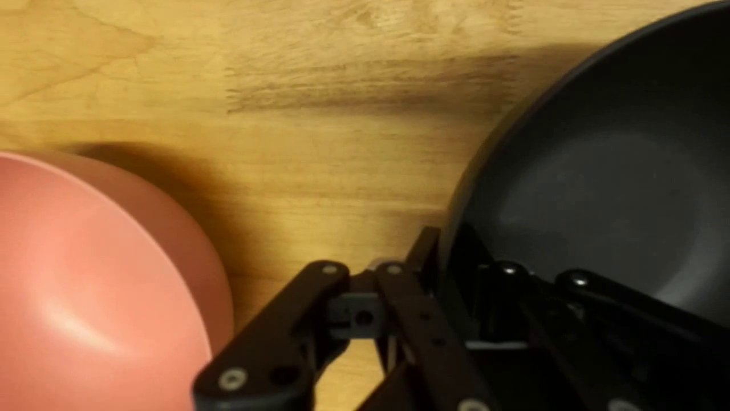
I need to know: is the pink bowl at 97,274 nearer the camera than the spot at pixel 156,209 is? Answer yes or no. No
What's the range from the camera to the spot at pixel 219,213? Close to 22.6 centimeters.
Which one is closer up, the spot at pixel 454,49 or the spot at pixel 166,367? The spot at pixel 454,49 is the nearer one.
